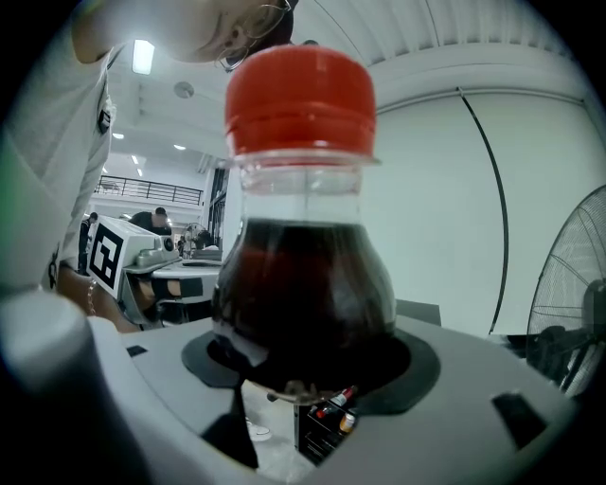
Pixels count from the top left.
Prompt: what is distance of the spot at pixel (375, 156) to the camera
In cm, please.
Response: 108.1

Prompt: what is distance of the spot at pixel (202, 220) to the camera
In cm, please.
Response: 545.6

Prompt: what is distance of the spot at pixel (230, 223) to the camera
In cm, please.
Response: 270.2

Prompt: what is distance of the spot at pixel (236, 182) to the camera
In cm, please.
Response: 263.4

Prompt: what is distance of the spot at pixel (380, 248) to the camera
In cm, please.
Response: 107.2

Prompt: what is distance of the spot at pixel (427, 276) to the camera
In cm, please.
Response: 81.6

